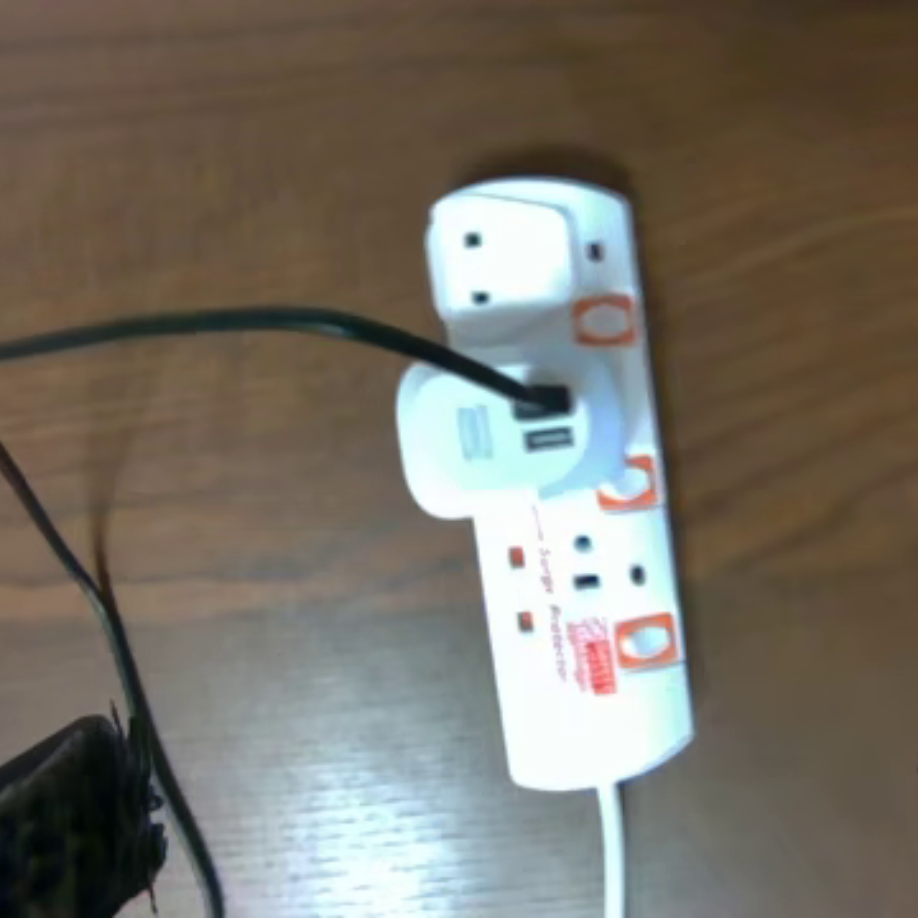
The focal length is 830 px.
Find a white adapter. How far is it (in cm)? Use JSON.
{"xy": [549, 475], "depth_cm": 24.7}
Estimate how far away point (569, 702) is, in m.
0.283
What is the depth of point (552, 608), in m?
0.282
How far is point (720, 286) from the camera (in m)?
0.298
